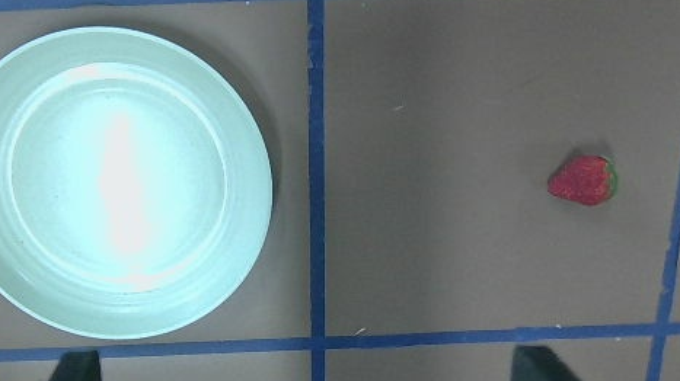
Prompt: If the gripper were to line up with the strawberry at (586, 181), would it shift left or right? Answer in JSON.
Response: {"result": "right"}

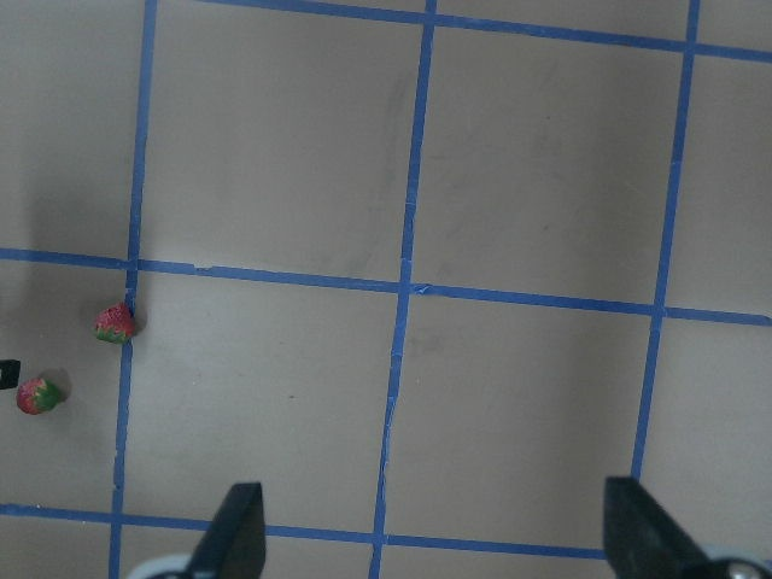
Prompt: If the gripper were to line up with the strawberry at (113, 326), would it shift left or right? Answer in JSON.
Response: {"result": "left"}

